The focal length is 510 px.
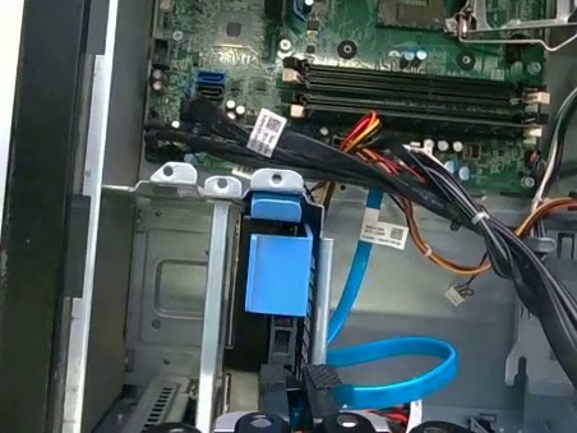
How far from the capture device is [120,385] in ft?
0.98

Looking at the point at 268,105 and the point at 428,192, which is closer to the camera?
the point at 428,192

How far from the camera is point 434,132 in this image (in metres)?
0.31

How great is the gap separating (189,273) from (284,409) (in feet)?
0.66

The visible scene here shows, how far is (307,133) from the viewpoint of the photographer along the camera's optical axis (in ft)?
1.01

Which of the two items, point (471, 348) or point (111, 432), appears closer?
point (111, 432)

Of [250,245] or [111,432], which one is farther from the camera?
[111,432]

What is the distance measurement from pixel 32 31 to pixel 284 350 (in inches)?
5.14

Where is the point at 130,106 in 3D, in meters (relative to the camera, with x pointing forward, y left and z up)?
(0.264, 0.084, 0.059)

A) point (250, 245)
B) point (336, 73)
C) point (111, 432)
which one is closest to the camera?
point (250, 245)

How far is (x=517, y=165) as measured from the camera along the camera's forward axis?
32.2cm

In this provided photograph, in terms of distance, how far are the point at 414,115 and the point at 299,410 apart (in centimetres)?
18.9

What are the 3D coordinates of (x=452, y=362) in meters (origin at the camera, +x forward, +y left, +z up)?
(0.188, -0.059, -0.052)

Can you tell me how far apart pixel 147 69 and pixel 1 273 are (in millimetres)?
186

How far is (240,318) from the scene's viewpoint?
175 millimetres

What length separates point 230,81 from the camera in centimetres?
30.7

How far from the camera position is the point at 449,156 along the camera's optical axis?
31.5 cm

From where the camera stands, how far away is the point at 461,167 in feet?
1.04

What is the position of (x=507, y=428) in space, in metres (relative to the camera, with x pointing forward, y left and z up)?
(0.332, -0.138, -0.134)

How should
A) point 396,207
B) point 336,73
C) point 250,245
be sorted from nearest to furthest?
point 250,245
point 396,207
point 336,73

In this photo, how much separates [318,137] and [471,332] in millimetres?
161

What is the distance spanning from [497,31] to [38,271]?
29.1 cm

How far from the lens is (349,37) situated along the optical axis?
313 millimetres
